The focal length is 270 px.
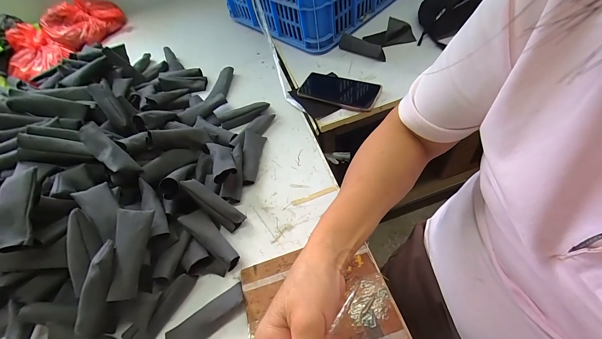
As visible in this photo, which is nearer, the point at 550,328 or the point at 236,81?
the point at 550,328

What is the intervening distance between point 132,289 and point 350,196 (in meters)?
0.278

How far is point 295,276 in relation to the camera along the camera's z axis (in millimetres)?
215

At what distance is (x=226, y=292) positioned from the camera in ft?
1.197

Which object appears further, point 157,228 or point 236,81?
point 236,81

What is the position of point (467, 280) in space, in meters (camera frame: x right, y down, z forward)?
(0.197, 0.131, 0.317)

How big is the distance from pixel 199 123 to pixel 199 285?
0.313 m

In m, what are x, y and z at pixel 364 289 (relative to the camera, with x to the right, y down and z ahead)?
(0.080, 0.152, 0.339)

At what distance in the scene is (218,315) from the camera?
33.6cm

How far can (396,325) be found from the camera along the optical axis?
310 mm

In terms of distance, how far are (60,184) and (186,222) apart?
0.177 meters

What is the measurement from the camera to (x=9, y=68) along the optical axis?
0.752m

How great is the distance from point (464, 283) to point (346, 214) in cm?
18.5

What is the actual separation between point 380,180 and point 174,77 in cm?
57.4

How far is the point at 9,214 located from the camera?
32.0 cm

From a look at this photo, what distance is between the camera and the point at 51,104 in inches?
18.49

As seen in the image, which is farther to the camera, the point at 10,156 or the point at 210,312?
the point at 10,156

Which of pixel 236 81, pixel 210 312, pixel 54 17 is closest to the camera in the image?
pixel 210 312

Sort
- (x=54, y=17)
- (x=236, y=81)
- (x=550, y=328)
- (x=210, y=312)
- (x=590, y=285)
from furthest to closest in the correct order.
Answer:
(x=54, y=17), (x=236, y=81), (x=210, y=312), (x=550, y=328), (x=590, y=285)

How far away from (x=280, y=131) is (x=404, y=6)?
53.8 centimetres

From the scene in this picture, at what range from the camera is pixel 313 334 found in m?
0.187

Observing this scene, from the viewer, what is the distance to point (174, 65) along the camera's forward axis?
69.7 centimetres

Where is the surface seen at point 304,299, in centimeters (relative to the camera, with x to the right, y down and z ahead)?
(0.3, 9.6, 19.8)
